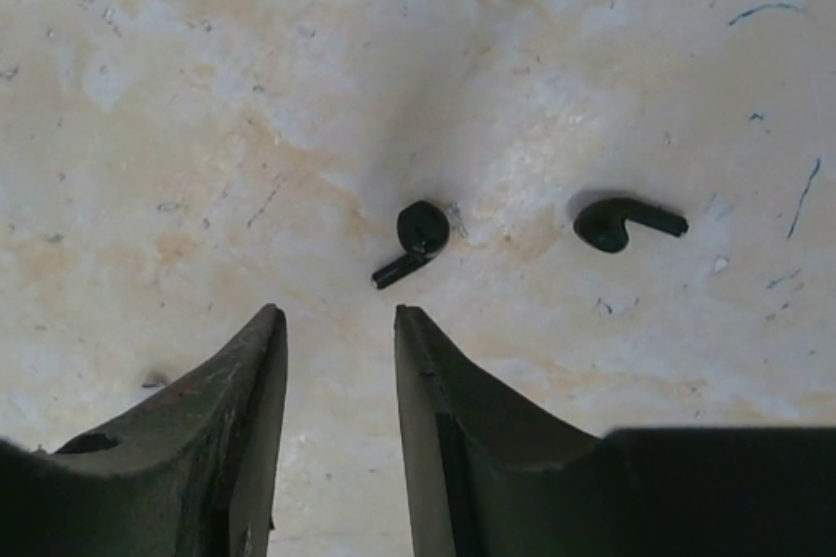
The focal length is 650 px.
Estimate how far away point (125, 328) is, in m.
0.225
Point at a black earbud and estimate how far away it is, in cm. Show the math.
Position in the image: (599, 223)
Edge pixels: (578, 233), (669, 210)
Span in pixels = sqrt((669 - 578)^2 + (233 - 210)^2) = 94 px
Real span: about 2.8 cm
Distance from the camera = focal length * real span / span in pixels = 650 * 2.8 / 94 = 19.4 cm
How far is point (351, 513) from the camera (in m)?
0.249
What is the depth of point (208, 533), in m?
0.067
